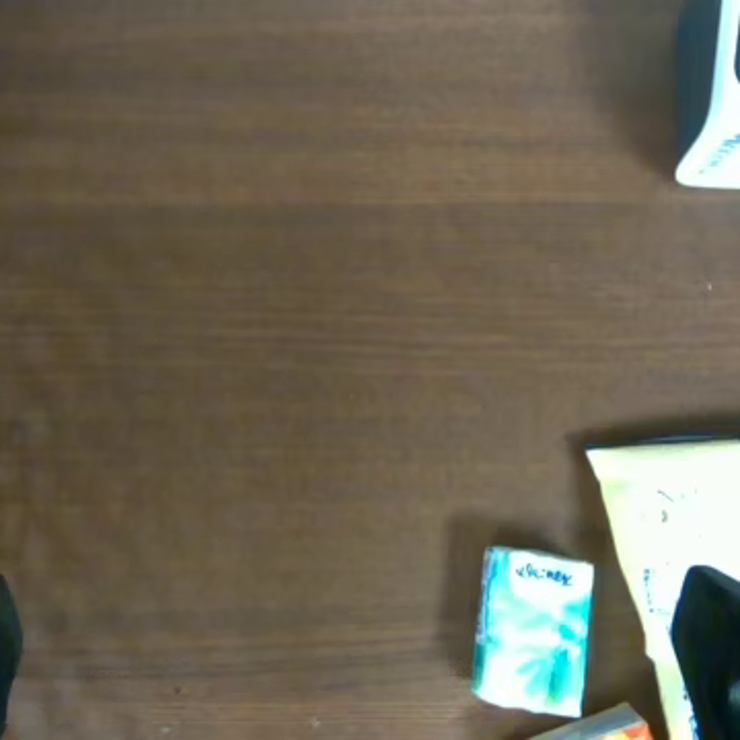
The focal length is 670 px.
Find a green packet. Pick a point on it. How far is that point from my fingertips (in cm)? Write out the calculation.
Where the fingertips would meet: pixel (345, 608), depth ~ 9.5 cm
Green packet: pixel (529, 656), depth ~ 33.2 cm
Forward = object depth - fingertip depth = 33.2 - 9.5 = 23.7 cm
Right of the fingertips ~ 8.9 cm
Down from the fingertips ~ 10.9 cm
Straight-line distance = sqrt(forward**2 + right**2 + down**2) = sqrt(23.7**2 + 8.9**2 + 10.9**2) = 27.6 cm
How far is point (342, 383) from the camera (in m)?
0.386
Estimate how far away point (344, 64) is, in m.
0.423
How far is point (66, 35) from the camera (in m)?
0.425
